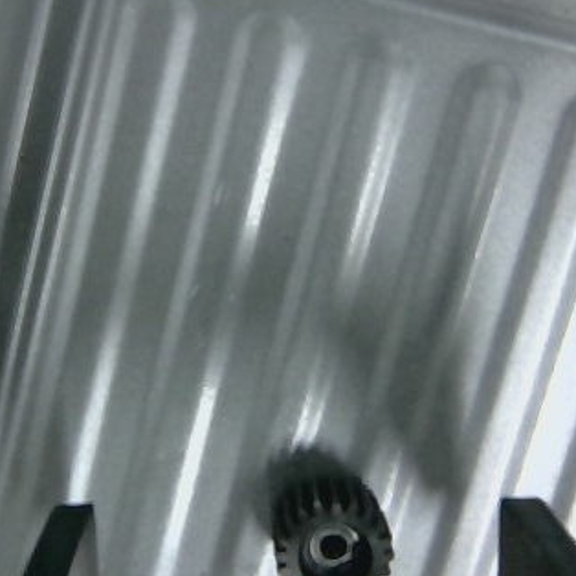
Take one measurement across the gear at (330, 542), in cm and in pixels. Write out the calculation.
Physical size ≈ 2.1 cm
Opposite edges: (276, 549), (389, 535)
Size in pixels = √((389 − 276)² + (549 − 535)²) = 114 px
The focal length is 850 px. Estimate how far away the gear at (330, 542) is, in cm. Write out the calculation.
Depth = focal length × physical size ÷ size in pixels = 850 × 2.1 ÷ 114 = 15.7 cm
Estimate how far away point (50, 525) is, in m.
0.136
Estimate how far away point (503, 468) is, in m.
0.162
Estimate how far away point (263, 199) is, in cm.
15.6
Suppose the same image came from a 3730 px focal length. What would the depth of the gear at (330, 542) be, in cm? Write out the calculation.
Depth = focal length × physical size ÷ size in pixels = 3730 × 2.1 ÷ 114 = 68.7 cm
